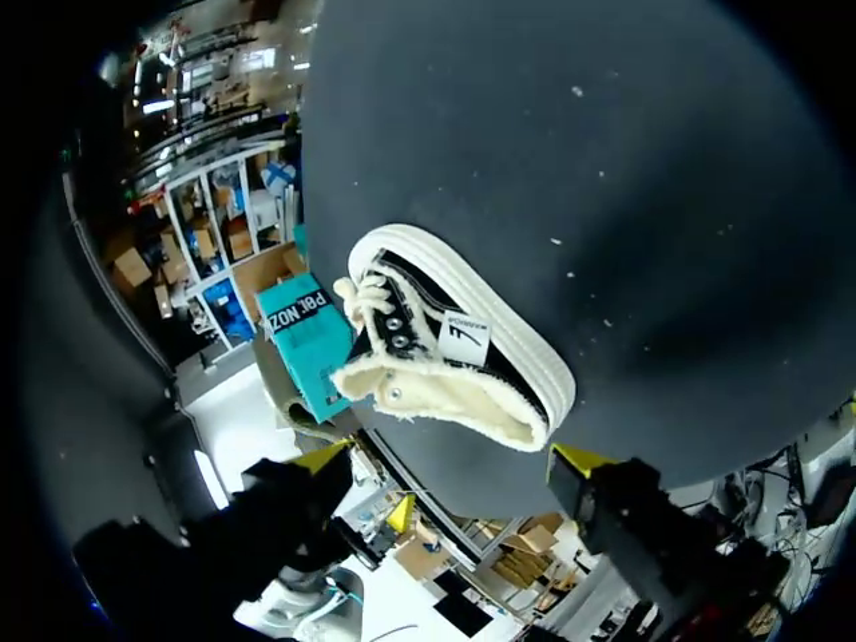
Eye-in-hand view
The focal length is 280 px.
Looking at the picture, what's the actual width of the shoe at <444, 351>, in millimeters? roughly 127 millimeters
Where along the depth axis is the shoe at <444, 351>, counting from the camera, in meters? roughly 0.190 meters
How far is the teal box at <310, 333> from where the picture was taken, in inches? roughly 20.3 inches
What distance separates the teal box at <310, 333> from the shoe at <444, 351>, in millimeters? roughly 424 millimeters
